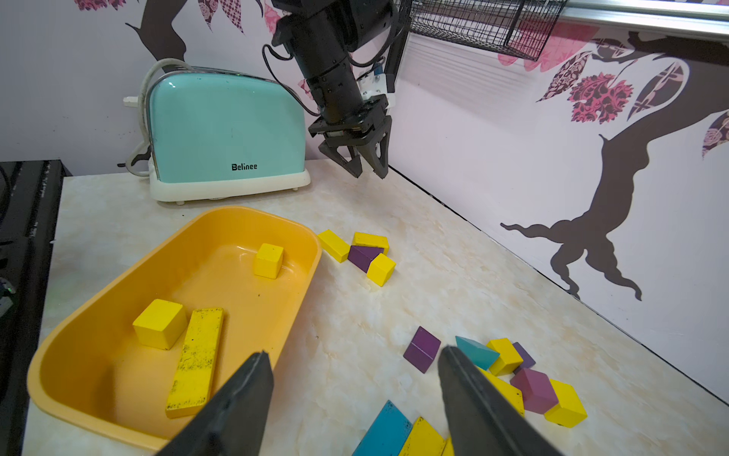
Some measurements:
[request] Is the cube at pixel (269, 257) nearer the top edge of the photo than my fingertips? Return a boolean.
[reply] True.
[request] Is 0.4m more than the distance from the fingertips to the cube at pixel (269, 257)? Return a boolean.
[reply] True
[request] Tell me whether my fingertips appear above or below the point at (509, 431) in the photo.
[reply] The fingertips appear above the point at (509, 431) in the photo.
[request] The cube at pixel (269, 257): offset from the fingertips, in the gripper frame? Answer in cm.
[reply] Measured from the fingertips in the gripper's own frame, the cube at pixel (269, 257) lies 11.6cm left, 10.6cm down and 22.0cm forward.
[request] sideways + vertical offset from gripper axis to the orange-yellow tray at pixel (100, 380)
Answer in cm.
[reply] Aligning the claw with the orange-yellow tray at pixel (100, 380) in the gripper's frame takes 22.1cm left and 12.7cm down.
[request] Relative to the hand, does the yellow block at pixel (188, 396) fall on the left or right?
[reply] With respect to the fingers, the yellow block at pixel (188, 396) is located on the left.
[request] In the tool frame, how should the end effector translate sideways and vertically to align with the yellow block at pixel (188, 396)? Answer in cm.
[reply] The alignment correction needed for the yellow block at pixel (188, 396) in the tool frame is 14.2cm left and 13.3cm down.
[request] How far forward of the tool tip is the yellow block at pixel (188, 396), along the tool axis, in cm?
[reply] The fingertips would draw level with the yellow block at pixel (188, 396) after a forward move of 6.7cm.
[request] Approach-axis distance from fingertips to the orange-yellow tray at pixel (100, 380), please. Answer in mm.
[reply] For the fingertips to be even with the orange-yellow tray at pixel (100, 380), the arm must advance 74mm.
